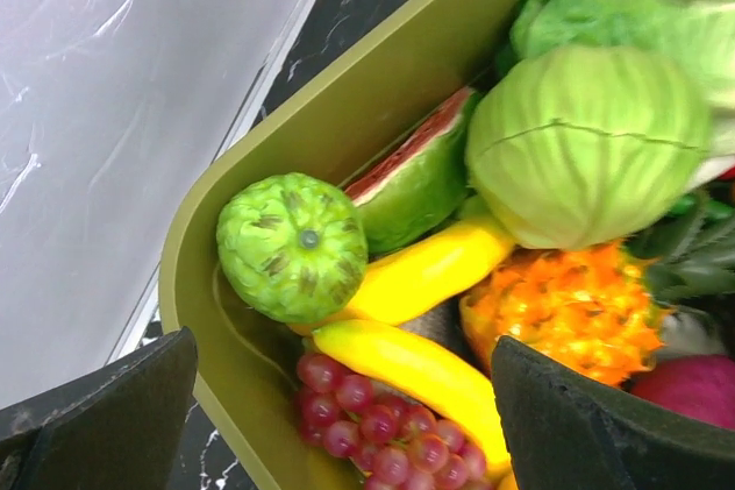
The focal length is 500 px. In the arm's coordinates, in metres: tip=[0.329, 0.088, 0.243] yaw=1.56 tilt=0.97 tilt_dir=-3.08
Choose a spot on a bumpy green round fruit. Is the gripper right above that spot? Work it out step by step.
Bumpy green round fruit: at (290, 232)
Spot straight below the gripper: (366, 341)
Offset right in the picture ≈ -0.031 m
Offset up in the picture ≈ 0.048 m
Picture right, in the arm's axes = (cos(yaw), sin(yaw)) = (cos(1.56), sin(1.56)) = (0.011, 1.000)
Picture up, in the arm's axes = (-sin(yaw), cos(yaw)) = (-1.000, 0.011)
Move = offset right × picture right + offset up × picture up = -0.031 × (0.011, 1.000) + 0.048 × (-1.000, 0.011) = (-0.048, -0.030) m
Goal = tip + move = (0.329, 0.088) + (-0.048, -0.030) = (0.281, 0.058) m
Length of the move = √((-0.048)² + (-0.030)²) = 0.057 m
Lined up (within 0.02 m)? 0.057 ≥ 0.02, so no
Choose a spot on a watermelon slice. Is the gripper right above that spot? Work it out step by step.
Watermelon slice: at (409, 192)
Spot straight below the gripper: (366, 341)
Offset right in the picture ≈ 0.022 m
Offset up in the picture ≈ 0.079 m
Picture right, in the arm's axes = (cos(yaw), sin(yaw)) = (cos(1.56), sin(1.56)) = (0.011, 1.000)
Picture up, in the arm's axes = (-sin(yaw), cos(yaw)) = (-1.000, 0.011)
Move = offset right × picture right + offset up × picture up = 0.022 × (0.011, 1.000) + 0.079 × (-1.000, 0.011) = (-0.079, 0.023) m
Goal = tip + move = (0.329, 0.088) + (-0.079, 0.023) = (0.250, 0.111) m
Length of the move = √((-0.079)² + 0.023²) = 0.082 m
Lined up (within 0.02 m)? 0.082 ≥ 0.02, so no
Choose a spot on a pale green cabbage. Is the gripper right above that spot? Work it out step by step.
Pale green cabbage: at (591, 125)
Spot straight below the gripper: (366, 341)
Offset right in the picture ≈ 0.090 m
Offset up in the picture ≈ 0.083 m
Picture right, in the arm's axes = (cos(yaw), sin(yaw)) = (cos(1.56), sin(1.56)) = (0.011, 1.000)
Picture up, in the arm's axes = (-sin(yaw), cos(yaw)) = (-1.000, 0.011)
Move = offset right × picture right + offset up × picture up = 0.090 × (0.011, 1.000) + 0.083 × (-1.000, 0.011) = (-0.082, 0.091) m
Goal = tip + move = (0.329, 0.088) + (-0.082, 0.091) = (0.247, 0.179) m
Length of the move = √((-0.082)² + 0.091²) = 0.122 m
Lined up (within 0.02 m)? 0.122 ≥ 0.02, so no
